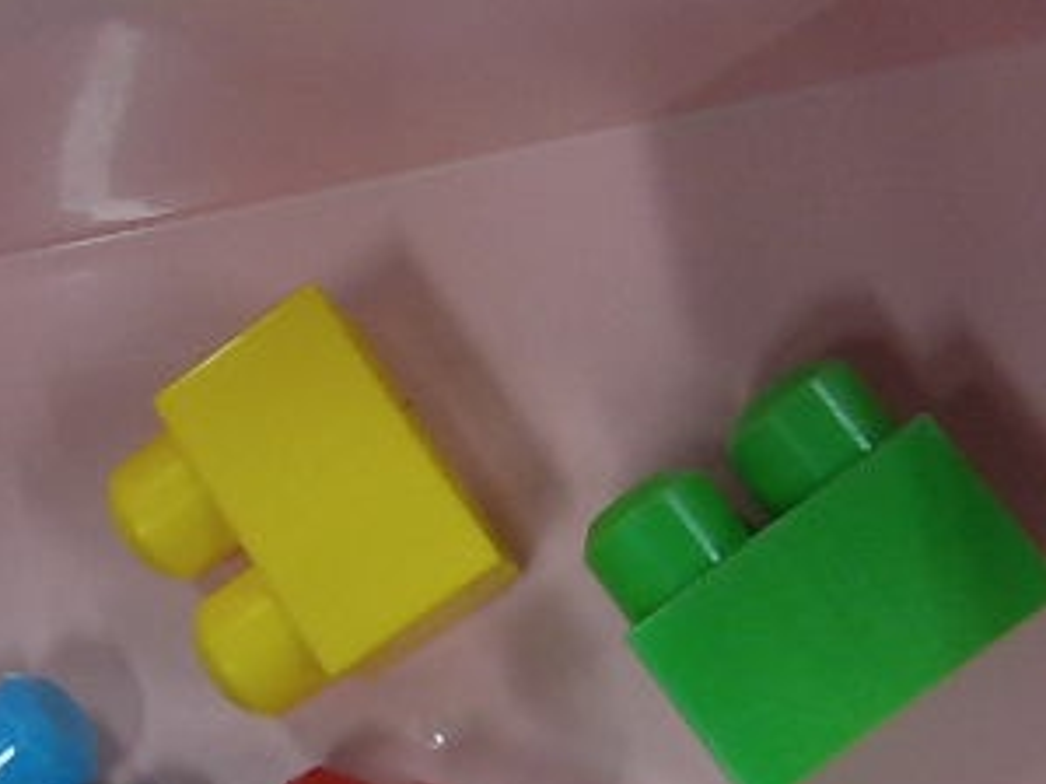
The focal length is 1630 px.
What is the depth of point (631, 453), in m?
0.316
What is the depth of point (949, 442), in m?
0.274
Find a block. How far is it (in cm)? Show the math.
Position in the image: (288, 460)
Endpoints: (194, 367), (387, 656)
Size in the image = sqrt((387 - 194)^2 + (656 - 367)^2) = 348 px
Physical size: about 6.4 cm
Depth = focal length * physical size / size in the image = 1630 * 6.4 / 348 = 30.0 cm
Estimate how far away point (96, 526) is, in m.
0.337
